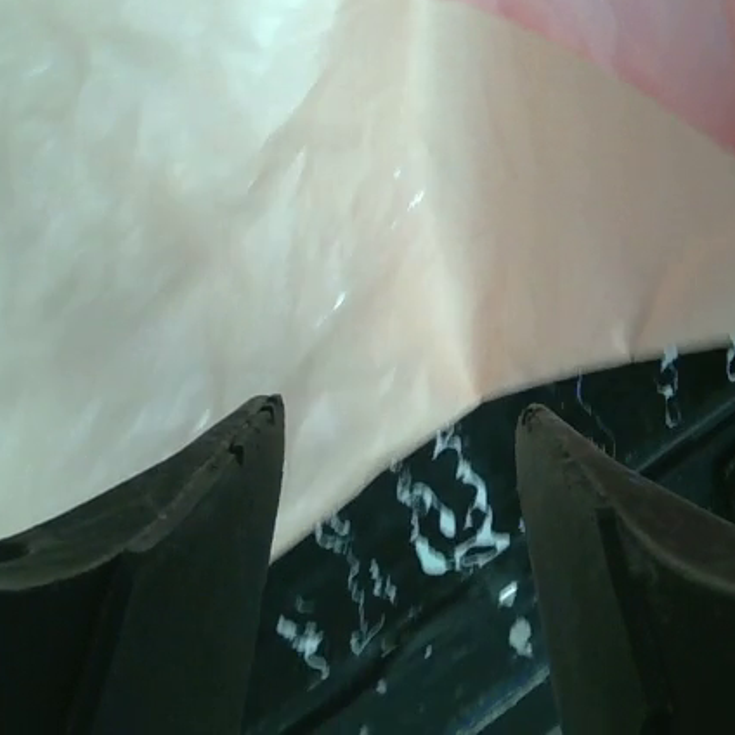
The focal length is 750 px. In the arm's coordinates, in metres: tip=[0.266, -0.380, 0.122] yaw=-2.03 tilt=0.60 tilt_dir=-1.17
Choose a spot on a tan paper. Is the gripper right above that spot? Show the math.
Tan paper: pixel (127, 175)
Spot straight below the gripper: (275, 267)
Gap right in the image ≈ -0.037 m
Gap up in the image ≈ 0.031 m
Image right, in the arm's axes = (cos(yaw), sin(yaw)) = (cos(-2.03), sin(-2.03)) = (-0.443, -0.896)
Image up, in the arm's axes = (-sin(yaw), cos(yaw)) = (0.896, -0.443)
Move = gap right × image right + gap up × image up = -0.037 × (-0.443, -0.896) + 0.031 × (0.896, -0.443) = (0.044, 0.019) m
New position = tip + move = (0.266, -0.380) + (0.044, 0.019) = (0.310, -0.361) m
Distance to move = √(0.044² + 0.019²) = 0.048 m
Lined up (within 0.02 m)? 0.048 ≥ 0.02, so no
